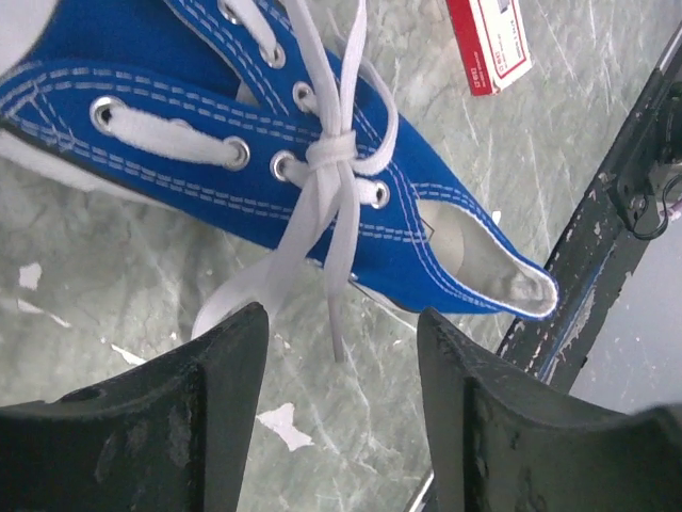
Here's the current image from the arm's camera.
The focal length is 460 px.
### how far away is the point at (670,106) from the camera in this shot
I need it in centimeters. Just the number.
36.6

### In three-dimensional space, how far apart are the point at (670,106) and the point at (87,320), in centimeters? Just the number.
43.9

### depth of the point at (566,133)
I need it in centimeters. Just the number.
31.5

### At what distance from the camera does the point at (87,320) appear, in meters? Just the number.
0.168

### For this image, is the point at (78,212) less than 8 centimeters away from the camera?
Nope

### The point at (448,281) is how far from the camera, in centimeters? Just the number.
17.7

